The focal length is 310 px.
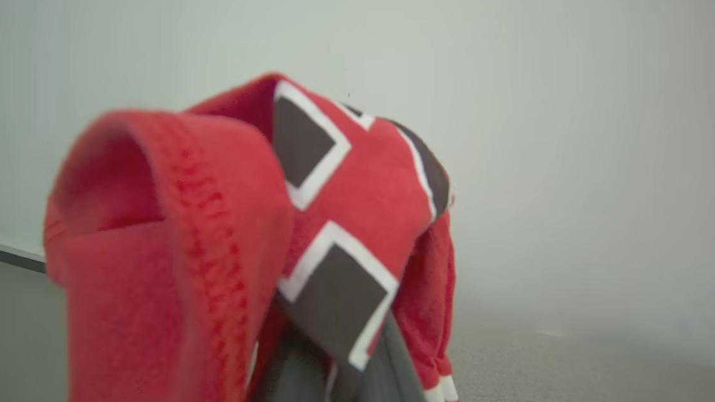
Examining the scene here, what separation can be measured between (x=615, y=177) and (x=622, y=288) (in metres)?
0.25

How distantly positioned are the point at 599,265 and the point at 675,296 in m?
0.19

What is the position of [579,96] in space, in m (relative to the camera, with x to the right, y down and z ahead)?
(0.363, -0.171, 0.518)

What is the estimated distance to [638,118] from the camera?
0.52 meters

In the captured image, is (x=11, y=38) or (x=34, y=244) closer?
(x=11, y=38)

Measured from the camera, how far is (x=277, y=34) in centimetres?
52.6

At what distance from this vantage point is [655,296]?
618 millimetres

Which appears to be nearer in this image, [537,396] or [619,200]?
[537,396]

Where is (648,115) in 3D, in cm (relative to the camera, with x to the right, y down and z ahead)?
(48.4, -14.2, 51.7)

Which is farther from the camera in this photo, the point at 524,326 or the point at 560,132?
the point at 524,326

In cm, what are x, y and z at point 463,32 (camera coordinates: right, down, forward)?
(16.6, -26.6, 50.5)

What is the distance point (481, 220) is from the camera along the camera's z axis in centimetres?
59.7

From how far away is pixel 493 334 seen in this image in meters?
0.68

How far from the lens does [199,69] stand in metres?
0.55

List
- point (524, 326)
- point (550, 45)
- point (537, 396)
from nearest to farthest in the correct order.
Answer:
point (537, 396), point (550, 45), point (524, 326)

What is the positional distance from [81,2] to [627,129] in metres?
0.98

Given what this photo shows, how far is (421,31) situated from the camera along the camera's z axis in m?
0.51

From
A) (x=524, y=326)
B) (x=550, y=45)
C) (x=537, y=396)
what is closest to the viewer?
(x=537, y=396)

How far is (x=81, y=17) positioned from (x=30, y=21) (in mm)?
119

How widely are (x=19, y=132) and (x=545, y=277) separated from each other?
115.3 cm

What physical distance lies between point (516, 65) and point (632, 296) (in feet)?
1.75

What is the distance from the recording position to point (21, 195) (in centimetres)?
65.7

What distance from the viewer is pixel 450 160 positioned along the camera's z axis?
1.854 feet
